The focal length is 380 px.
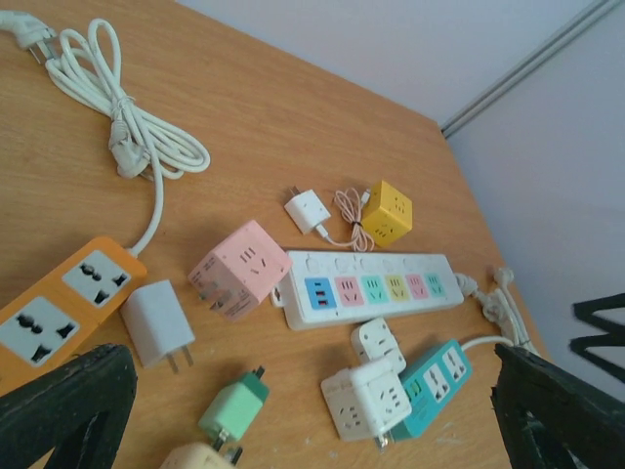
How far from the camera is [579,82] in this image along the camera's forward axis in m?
0.750

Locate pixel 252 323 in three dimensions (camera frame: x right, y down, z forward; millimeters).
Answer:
(-55, 88, 366)

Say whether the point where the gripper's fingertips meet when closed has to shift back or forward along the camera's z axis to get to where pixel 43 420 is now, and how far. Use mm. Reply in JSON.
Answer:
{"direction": "back", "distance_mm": 29}

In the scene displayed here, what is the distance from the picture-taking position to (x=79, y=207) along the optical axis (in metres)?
0.323

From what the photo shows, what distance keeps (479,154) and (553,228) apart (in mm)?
239

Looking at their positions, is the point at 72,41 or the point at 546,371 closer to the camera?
the point at 546,371

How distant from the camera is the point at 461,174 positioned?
2.843 feet

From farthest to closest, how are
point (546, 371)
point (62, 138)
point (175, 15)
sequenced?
point (175, 15), point (62, 138), point (546, 371)

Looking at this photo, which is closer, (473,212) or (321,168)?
(321,168)

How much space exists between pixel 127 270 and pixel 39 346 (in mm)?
75

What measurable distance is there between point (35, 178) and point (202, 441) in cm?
25.2

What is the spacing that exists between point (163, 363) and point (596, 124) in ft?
2.764

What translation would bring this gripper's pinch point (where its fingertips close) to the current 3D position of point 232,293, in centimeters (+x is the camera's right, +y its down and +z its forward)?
(-6.5, 1.9, 22.9)

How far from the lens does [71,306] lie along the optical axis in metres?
0.256

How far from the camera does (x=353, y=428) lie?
0.344 metres

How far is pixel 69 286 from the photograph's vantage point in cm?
26.2

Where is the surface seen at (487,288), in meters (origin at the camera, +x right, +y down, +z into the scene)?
(0.317, 0.101, 0.677)

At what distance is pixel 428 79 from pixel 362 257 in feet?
1.729

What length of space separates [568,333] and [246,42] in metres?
0.782

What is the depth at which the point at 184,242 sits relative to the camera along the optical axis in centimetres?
36.6

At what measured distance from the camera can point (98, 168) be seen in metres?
0.350

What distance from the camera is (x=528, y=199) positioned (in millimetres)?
801

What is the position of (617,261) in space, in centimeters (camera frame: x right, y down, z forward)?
(54.9, 5.3, 67.4)

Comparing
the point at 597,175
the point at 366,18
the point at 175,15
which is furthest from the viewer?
the point at 597,175

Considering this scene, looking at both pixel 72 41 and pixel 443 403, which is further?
pixel 443 403

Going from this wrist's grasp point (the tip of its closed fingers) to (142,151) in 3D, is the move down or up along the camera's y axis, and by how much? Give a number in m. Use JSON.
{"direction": "up", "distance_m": 0.107}

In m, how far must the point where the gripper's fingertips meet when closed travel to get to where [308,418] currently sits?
0.292
